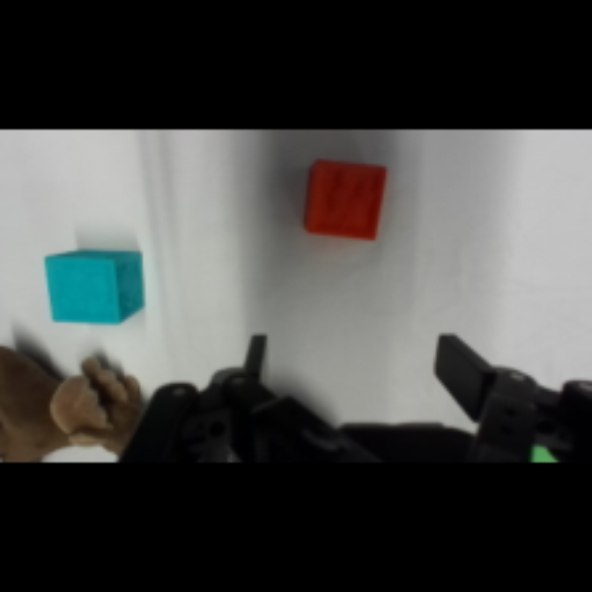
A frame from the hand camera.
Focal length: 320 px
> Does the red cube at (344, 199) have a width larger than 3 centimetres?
Yes
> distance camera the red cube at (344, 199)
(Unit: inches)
The depth is 9.8 inches.
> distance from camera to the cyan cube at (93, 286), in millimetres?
Close to 264 millimetres.
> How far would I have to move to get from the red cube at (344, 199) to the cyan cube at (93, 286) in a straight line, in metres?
Somewhere around 0.216 metres.
